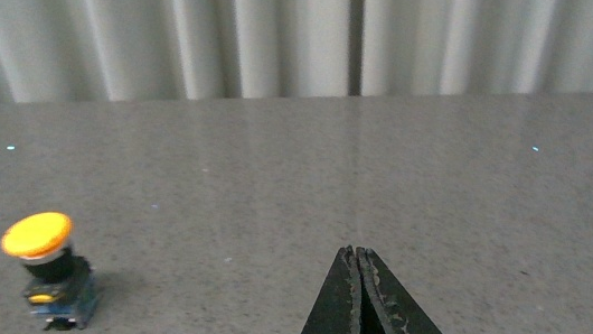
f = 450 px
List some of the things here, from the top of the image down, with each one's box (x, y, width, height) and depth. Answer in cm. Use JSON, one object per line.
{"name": "yellow round lid", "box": [1, 212, 72, 46], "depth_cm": 27.4}
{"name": "small toy figure", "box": [1, 212, 96, 118], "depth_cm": 28.5}

